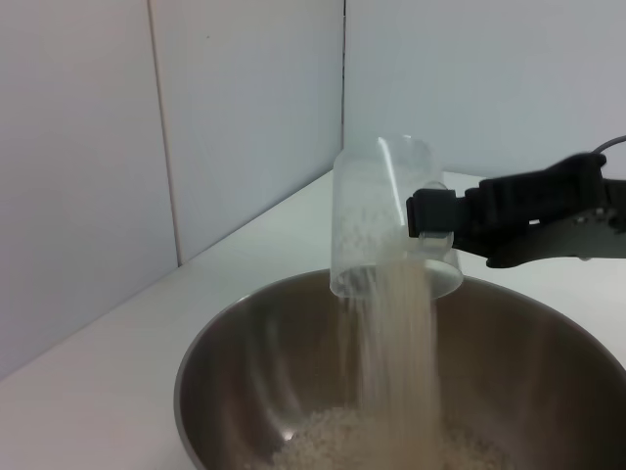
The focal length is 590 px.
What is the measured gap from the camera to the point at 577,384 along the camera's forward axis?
12.81 inches

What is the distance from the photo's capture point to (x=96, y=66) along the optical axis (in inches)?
17.76

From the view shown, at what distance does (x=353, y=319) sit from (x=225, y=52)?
1.054 feet

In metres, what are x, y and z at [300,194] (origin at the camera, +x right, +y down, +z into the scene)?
(-0.007, -0.056, 0.768)

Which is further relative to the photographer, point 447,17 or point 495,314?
point 447,17

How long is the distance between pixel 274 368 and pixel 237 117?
332 millimetres

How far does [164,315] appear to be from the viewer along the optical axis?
511 mm

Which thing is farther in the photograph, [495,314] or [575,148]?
[575,148]

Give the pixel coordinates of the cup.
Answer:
(377, 210)

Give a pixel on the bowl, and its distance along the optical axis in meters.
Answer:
[234, 363], 0.349 meters

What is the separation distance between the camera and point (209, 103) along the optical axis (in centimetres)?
58.2

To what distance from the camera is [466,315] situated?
38.7cm

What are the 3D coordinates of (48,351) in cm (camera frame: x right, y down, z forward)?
(-20.1, 8.8, 46.9)

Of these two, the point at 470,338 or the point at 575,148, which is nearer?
the point at 470,338

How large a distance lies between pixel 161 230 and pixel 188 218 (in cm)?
3.8

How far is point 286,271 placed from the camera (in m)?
0.579

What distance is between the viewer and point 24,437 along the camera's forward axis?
385 mm

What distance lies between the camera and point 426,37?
2.564ft

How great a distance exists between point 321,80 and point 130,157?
0.363m
